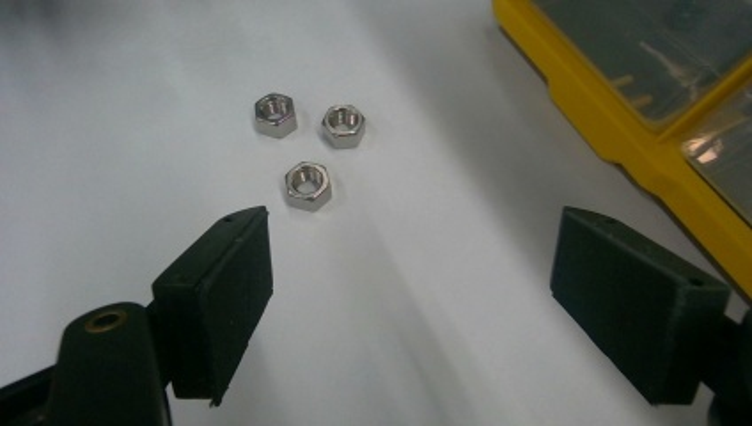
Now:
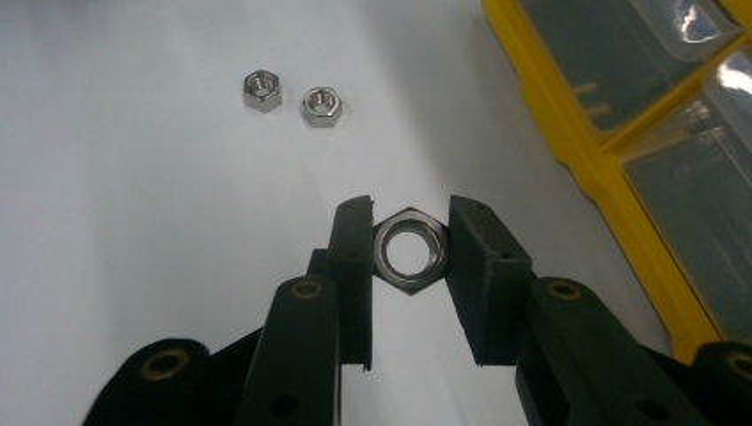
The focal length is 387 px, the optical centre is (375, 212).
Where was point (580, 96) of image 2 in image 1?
[621, 89]
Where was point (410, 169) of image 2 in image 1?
[448, 184]
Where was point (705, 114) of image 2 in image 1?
out of view
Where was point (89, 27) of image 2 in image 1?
[77, 67]
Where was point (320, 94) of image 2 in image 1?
[340, 112]
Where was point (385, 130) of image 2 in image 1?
[414, 145]
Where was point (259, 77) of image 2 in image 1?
[272, 100]
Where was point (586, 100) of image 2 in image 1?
[626, 92]
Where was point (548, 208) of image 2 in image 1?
[607, 211]
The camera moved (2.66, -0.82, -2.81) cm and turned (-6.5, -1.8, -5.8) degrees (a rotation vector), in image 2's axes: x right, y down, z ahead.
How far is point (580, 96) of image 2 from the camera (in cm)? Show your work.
In image 1: (621, 89)
Lens distortion: small
Without the rotation = (621, 89) rotated by (6.5, 1.8, 5.8) degrees = (663, 64)
Disparity in x = 663 - 580 = 83 px
Pixels from centre = 663 - 375 = 288 px
Depth = (focal length * move right - pixels from centre * move ahead) / disparity = (387 * 2.66 - 288 * (-2.81)) / 83 = (1029.42 - (-809.28)) / 83 = 1838.7 / 83 = 22.2 cm
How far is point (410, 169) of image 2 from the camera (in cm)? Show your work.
In image 1: (448, 184)
Lens distortion: small
Without the rotation = (448, 184) rotated by (6.5, 1.8, 5.8) degrees = (467, 147)
Disparity in x = 467 - 410 = 57 px
Pixels from centre = 467 - 375 = 92 px
Depth = (focal length * move right - pixels from centre * move ahead) / disparity = (387 * 2.66 - 92 * (-2.81)) / 57 = (1029.42 - (-258.52)) / 57 = 1287.94 / 57 = 22.6 cm
